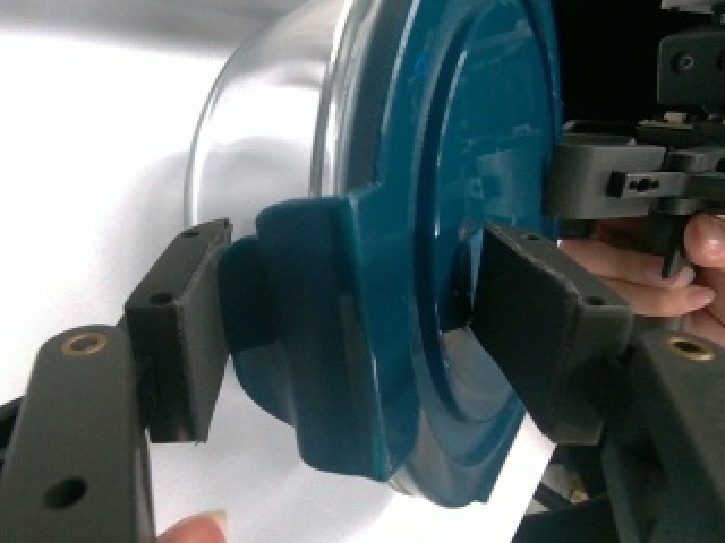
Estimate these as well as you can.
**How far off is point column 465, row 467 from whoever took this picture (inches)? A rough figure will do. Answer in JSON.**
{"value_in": 5}

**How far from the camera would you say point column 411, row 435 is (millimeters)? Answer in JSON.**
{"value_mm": 98}

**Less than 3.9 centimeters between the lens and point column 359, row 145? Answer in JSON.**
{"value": false}

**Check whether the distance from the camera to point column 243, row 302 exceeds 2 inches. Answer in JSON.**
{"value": true}

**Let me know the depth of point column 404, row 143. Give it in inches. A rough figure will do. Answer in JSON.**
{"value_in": 4}

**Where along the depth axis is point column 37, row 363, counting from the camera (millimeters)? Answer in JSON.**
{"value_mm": 63}

